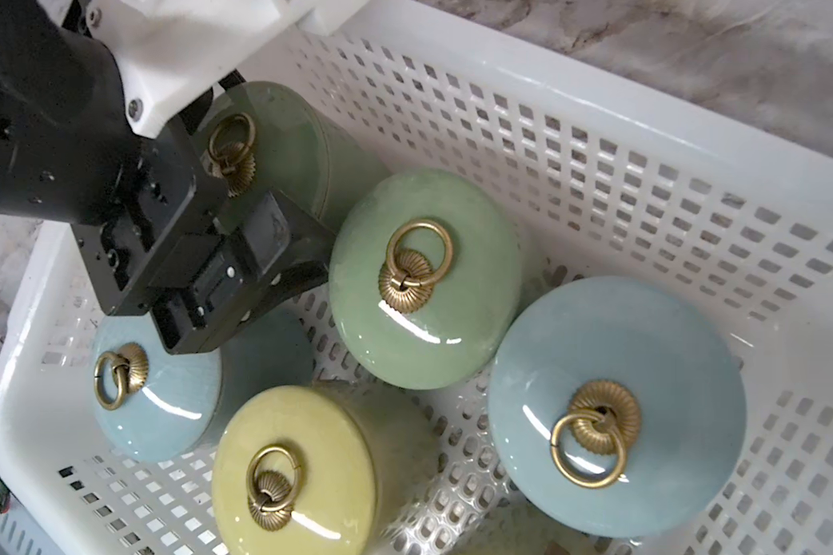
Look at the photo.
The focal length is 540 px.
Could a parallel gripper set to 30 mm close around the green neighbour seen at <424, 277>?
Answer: no
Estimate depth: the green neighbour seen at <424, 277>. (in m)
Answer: 0.193 m
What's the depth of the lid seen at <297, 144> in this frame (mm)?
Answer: 223 mm
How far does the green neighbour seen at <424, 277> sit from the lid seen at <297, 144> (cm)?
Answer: 8.0 cm
